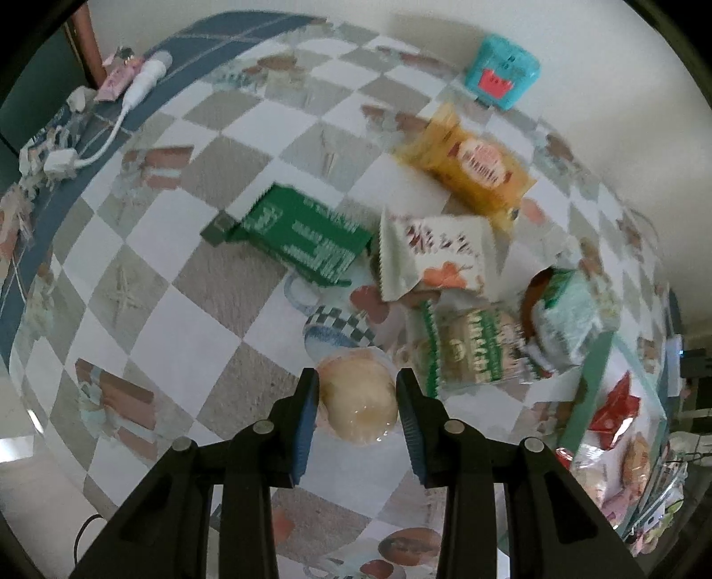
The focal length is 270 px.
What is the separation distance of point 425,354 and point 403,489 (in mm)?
95

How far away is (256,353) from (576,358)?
210 millimetres

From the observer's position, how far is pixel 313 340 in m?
0.165

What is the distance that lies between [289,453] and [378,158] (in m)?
0.214

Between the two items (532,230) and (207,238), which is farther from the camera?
(532,230)

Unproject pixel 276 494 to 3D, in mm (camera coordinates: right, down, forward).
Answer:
(-50, 120, 139)

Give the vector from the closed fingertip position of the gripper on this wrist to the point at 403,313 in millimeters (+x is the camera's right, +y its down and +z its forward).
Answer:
(32, -30, 46)

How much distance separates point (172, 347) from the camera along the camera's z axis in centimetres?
14.9

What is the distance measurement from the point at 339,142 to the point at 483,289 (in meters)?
0.163

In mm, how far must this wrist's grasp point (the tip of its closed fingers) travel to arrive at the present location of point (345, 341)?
39

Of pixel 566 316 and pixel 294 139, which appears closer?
pixel 566 316

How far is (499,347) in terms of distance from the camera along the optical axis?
15.2 centimetres

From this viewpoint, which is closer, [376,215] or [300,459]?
[300,459]

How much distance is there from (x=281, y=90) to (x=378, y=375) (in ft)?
0.919

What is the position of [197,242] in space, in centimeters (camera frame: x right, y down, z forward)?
(-11.1, -4.5, 16.6)

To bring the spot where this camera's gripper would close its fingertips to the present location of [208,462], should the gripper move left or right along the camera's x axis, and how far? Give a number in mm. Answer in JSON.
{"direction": "left", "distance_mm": 43}

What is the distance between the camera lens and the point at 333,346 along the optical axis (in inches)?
6.52

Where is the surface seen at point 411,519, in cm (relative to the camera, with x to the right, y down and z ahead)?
(4.0, 15.0, 14.7)

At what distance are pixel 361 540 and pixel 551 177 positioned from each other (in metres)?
0.408

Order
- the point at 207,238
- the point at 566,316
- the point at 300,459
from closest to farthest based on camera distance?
the point at 300,459 → the point at 566,316 → the point at 207,238

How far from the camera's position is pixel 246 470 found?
0.190 feet

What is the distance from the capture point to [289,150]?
19.1cm

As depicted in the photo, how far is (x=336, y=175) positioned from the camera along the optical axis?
0.192 m

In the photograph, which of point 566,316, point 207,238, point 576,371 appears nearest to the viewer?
point 566,316

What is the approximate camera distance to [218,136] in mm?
186

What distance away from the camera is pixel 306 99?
20.8 centimetres

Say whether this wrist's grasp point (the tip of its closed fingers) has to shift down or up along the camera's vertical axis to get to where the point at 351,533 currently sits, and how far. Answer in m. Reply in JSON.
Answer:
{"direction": "down", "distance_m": 0.120}
